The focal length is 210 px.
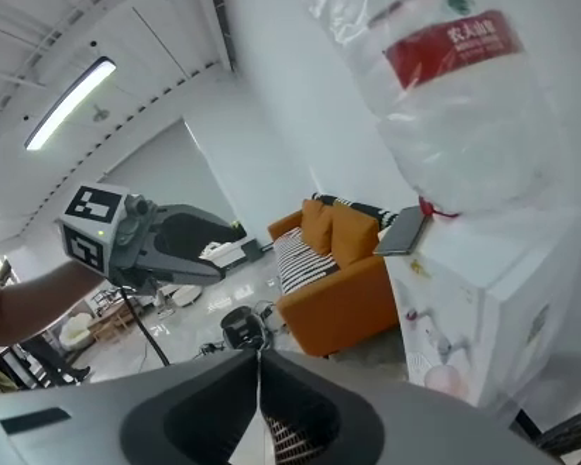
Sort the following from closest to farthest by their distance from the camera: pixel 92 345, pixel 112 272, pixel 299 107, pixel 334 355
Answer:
1. pixel 112 272
2. pixel 334 355
3. pixel 299 107
4. pixel 92 345

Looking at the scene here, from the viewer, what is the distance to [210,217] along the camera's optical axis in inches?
10.22

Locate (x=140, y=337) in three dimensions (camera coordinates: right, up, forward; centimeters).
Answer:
(-201.5, -144.0, 228.1)

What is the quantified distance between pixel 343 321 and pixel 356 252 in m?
0.337

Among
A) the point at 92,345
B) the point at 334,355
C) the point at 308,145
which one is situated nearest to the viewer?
the point at 334,355

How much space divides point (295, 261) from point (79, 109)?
2.984 meters

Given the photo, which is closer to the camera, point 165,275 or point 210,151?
point 165,275

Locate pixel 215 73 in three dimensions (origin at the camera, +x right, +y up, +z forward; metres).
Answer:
(-1.056, 2.390, 2.643)

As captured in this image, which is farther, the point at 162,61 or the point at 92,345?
the point at 92,345

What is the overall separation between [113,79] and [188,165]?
161.9cm

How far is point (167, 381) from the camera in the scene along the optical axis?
0.195 feet

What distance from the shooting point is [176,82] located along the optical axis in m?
2.481

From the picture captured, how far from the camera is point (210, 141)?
114.06 inches

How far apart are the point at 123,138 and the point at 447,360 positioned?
4137 mm

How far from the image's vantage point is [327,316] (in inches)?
37.38

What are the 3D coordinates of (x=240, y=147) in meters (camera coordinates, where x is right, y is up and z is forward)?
(-0.710, 1.256, 2.942)

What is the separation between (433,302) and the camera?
0.322 meters

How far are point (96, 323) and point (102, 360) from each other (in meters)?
0.670

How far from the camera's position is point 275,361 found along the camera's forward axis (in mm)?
87

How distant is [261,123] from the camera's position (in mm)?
2872

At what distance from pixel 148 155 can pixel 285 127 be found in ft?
7.608

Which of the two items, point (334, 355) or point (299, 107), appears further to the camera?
point (299, 107)

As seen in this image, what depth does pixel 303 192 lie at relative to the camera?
308.1 centimetres
